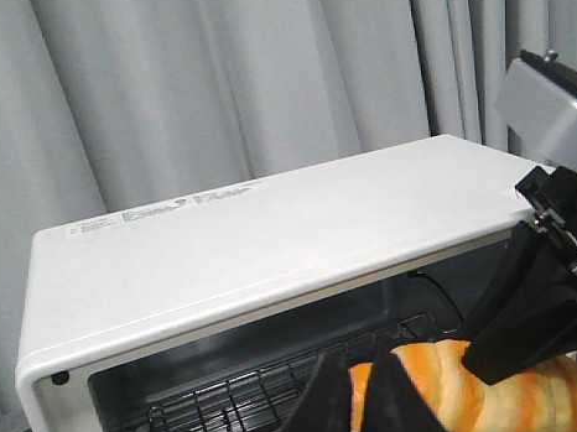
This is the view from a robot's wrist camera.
remaining gripper advance to the bread ... 138 mm
sideways and up-down TCP shift to the bread ... 89 mm to the right, 105 mm down
